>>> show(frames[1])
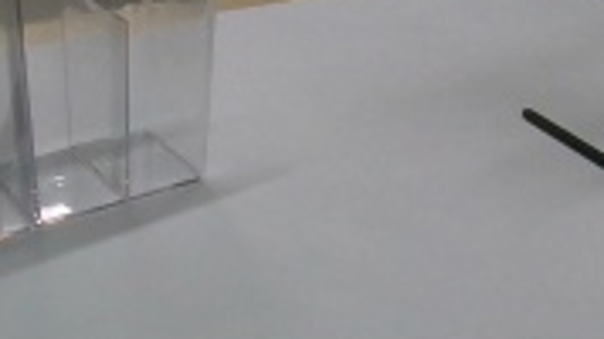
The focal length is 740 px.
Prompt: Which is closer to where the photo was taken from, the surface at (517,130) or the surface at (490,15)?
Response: the surface at (517,130)

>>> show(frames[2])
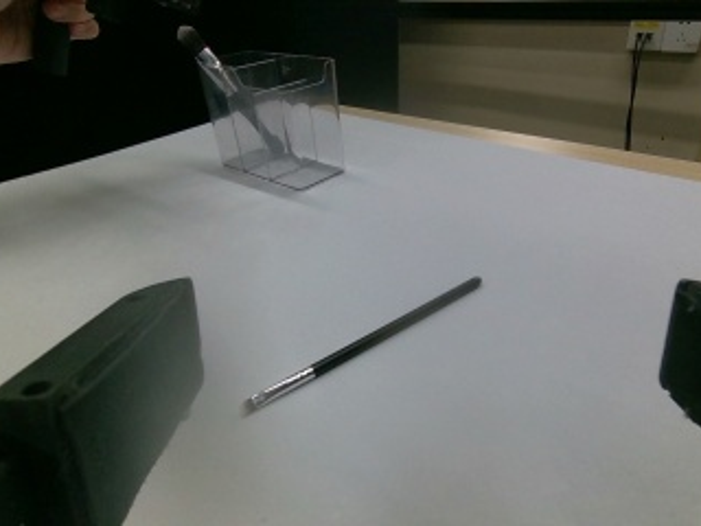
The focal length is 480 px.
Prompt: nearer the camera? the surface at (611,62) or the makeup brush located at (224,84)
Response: the makeup brush located at (224,84)

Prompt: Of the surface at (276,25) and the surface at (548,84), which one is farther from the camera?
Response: the surface at (548,84)

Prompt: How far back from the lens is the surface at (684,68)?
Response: roughly 119.0 centimeters

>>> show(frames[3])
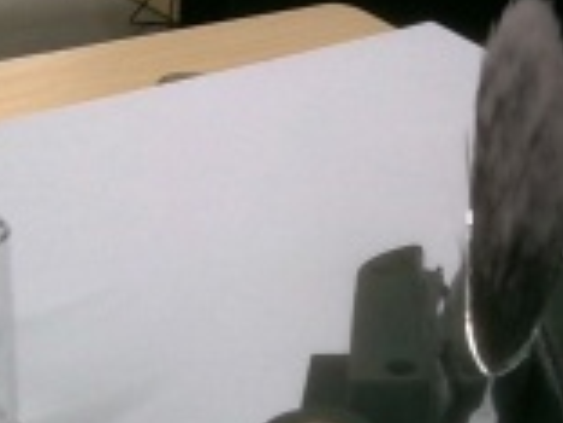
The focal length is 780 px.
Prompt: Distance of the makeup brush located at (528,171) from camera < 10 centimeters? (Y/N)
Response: Y

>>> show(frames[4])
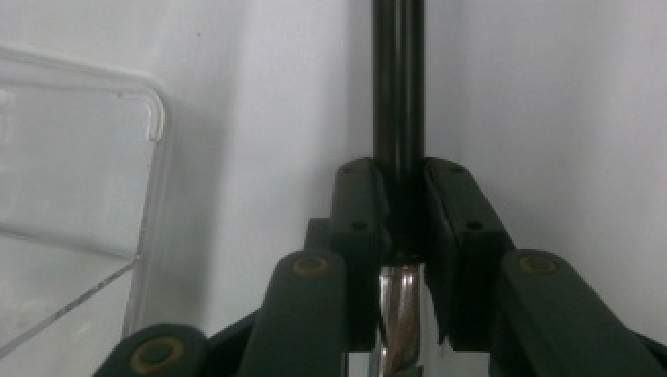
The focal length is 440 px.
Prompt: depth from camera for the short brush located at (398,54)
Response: roughly 8.0 centimeters

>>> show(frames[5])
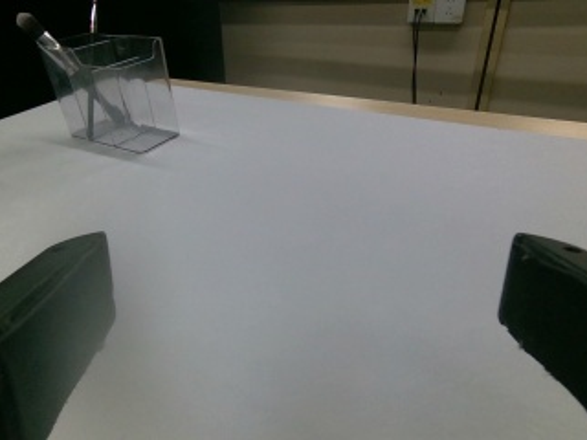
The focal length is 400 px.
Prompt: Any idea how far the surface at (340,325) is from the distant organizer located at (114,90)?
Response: roughly 30.2 centimeters

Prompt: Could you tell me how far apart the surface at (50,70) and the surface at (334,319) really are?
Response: roughly 39.1 centimeters

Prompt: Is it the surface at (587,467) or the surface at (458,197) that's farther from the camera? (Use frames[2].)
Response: the surface at (458,197)

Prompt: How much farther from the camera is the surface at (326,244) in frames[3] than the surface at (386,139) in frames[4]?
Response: 31.7 centimeters

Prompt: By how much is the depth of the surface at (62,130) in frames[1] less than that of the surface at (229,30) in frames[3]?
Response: 38.4 centimeters

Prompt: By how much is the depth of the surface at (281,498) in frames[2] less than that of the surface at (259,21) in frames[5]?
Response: 142.1 centimeters

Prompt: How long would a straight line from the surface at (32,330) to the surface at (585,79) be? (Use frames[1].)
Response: roughly 39.1 centimeters

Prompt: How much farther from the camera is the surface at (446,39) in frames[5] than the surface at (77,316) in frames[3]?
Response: 102.5 centimeters

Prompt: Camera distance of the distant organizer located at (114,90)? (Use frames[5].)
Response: roughly 36.0 centimeters

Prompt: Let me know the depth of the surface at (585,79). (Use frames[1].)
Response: roughly 50.0 centimeters

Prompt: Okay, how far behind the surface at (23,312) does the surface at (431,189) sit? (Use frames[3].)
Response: roughly 13.2 centimeters

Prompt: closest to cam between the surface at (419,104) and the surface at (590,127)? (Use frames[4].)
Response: the surface at (419,104)

